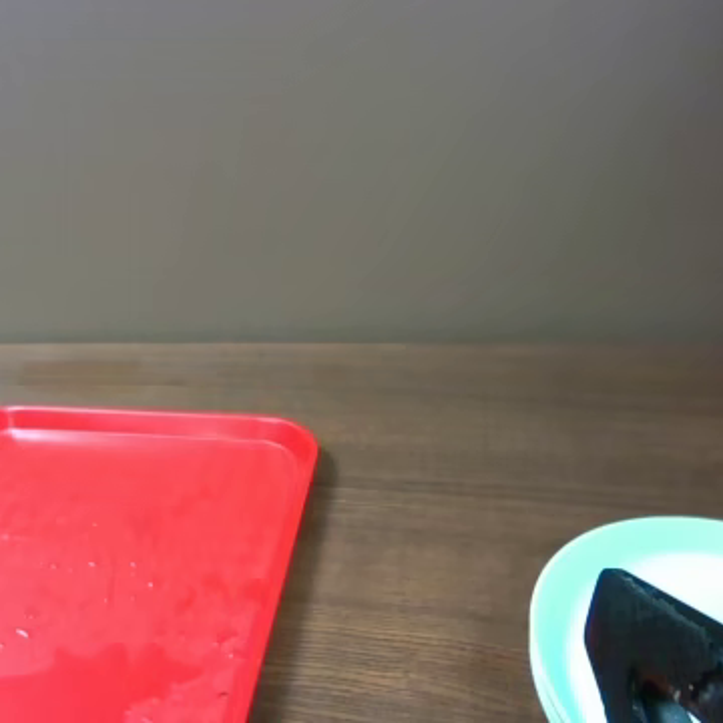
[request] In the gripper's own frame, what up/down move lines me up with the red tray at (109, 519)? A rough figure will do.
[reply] Down by 19 centimeters.
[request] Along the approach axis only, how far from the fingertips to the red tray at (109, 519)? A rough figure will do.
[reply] 26 centimeters.
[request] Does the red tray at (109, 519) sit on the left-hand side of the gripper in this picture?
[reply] Yep.
